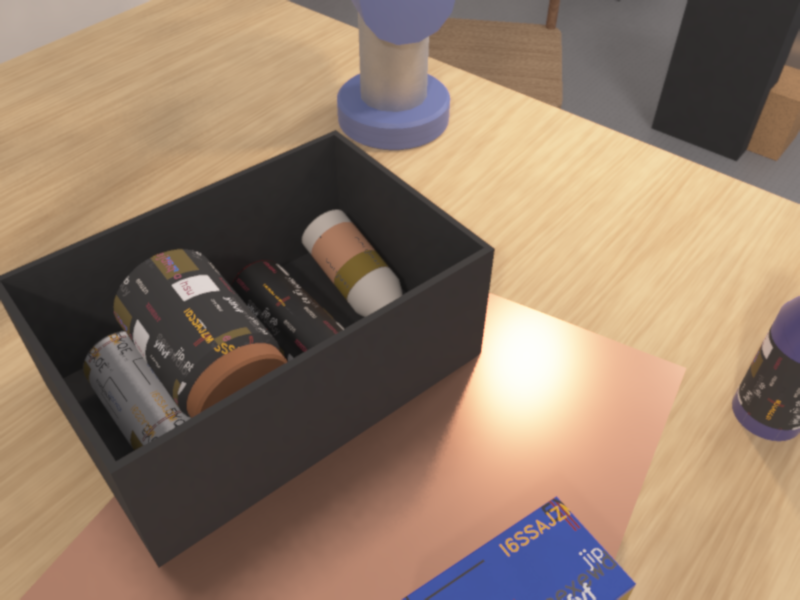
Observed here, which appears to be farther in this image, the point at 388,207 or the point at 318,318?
the point at 388,207

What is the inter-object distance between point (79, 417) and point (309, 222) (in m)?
0.308

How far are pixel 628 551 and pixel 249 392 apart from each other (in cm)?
28.1

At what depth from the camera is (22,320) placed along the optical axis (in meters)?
0.504

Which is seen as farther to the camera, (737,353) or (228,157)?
(228,157)

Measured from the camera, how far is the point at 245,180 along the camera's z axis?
0.623 m

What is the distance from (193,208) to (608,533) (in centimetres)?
39.8

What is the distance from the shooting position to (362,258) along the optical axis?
638mm

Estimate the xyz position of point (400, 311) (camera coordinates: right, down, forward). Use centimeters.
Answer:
(0.0, 0.8, 52.2)

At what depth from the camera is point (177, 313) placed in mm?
508

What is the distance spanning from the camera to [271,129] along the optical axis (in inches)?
34.56

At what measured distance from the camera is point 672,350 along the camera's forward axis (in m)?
0.647

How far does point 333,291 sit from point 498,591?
1.098 feet

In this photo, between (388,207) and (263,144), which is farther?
(263,144)

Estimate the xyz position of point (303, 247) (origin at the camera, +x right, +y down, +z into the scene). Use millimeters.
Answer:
(-91, -50, 717)

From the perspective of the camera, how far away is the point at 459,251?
58.6 centimetres

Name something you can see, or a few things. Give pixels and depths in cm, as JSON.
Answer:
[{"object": "bottle", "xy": [351, 263], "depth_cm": 63.6}]

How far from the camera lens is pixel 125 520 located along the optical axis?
534 millimetres
